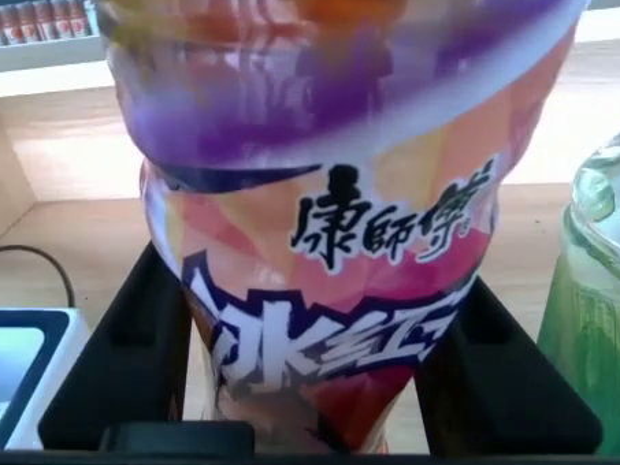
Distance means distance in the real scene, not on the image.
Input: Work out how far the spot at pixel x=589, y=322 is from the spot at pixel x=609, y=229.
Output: 3.1 cm
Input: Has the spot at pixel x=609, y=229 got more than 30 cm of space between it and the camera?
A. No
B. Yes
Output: A.
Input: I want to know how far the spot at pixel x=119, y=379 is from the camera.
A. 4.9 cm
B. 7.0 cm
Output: B.
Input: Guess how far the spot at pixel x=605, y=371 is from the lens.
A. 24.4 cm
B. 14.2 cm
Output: B.
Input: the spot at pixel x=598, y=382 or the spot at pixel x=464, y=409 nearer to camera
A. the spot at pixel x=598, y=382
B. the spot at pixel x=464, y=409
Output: B.
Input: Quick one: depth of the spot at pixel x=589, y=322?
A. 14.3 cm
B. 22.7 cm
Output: A.
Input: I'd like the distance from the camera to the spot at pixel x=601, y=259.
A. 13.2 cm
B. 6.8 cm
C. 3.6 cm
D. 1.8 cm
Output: A.
